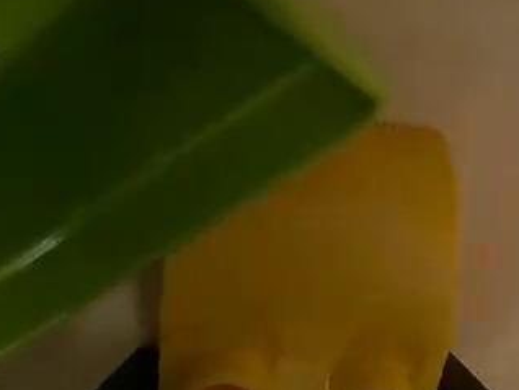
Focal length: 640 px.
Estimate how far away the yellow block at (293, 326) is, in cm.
7.0
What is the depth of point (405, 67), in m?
0.079
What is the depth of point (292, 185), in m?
0.068
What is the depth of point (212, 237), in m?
0.068
